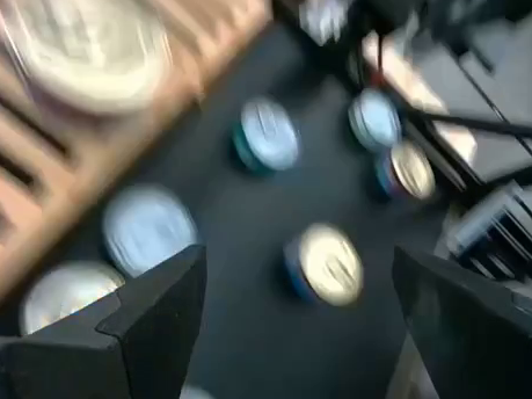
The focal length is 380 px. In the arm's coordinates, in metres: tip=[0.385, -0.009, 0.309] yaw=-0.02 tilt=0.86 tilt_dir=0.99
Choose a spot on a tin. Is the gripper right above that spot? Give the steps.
Tin: pixel (80, 282)
Going straight down, the gripper lands at: (108, 308)
Error right in the image ~ -0.032 m
Error up in the image ~ 0.017 m
Image right, in the arm's axes = (cos(yaw), sin(yaw)) = (cos(-0.02), sin(-0.02)) = (1.000, -0.020)
Image up, in the arm's axes = (-sin(yaw), cos(yaw)) = (0.020, 1.000)
Move = error right * image right + error up * image up = -0.032 * (1.000, -0.020) + 0.017 * (0.020, 1.000) = (-0.032, 0.018) m
Goal = tip + move = (0.385, -0.009) + (-0.032, 0.018) = (0.353, 0.009) m
Distance to move = sqrt((-0.032)**2 + 0.018**2) = 0.037 m
Lined up (within 0.02 m)? 0.037 >= 0.02, so no
